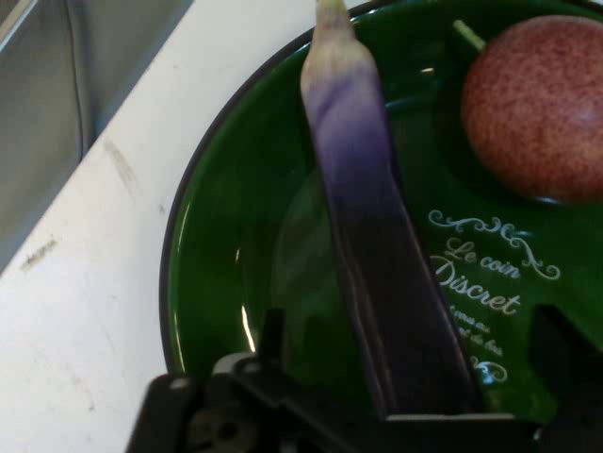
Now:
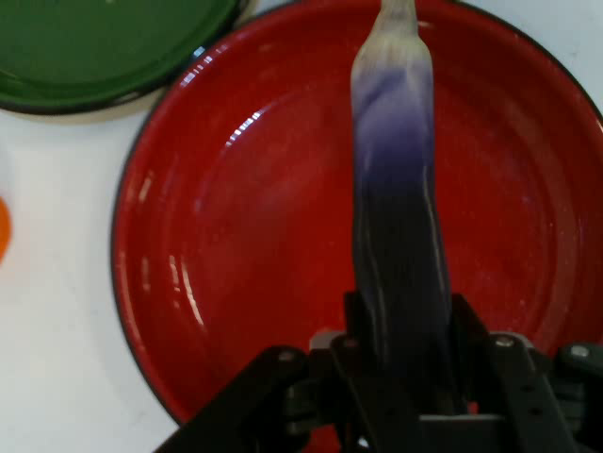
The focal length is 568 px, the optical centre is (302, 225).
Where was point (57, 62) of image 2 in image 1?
out of view
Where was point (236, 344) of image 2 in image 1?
out of view
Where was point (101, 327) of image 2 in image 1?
out of view
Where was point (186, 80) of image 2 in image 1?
out of view
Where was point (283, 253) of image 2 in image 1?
out of view
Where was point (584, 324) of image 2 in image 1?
out of view
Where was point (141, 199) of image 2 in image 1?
out of view
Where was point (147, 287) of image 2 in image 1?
out of view
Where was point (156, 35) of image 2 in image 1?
out of view
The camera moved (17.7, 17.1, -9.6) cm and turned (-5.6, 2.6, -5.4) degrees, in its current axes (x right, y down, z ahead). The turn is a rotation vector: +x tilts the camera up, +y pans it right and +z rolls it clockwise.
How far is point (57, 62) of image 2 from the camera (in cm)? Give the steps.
In image 1: out of view, so can't triangulate
Depth by eye: about 31.6 cm
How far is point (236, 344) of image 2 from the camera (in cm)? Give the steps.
In image 1: out of view, so can't triangulate
Depth by eye: about 29.8 cm
